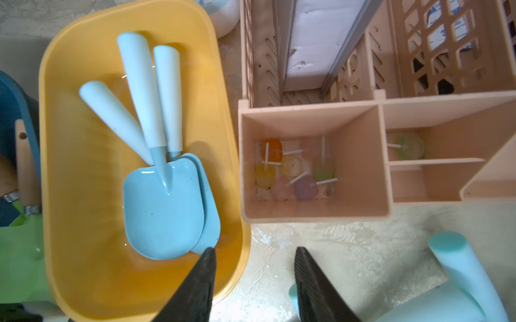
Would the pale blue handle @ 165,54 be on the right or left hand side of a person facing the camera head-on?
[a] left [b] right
b
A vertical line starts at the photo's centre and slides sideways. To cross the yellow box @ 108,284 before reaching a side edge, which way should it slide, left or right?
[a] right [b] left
b
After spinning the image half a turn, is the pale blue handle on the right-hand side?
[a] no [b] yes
b
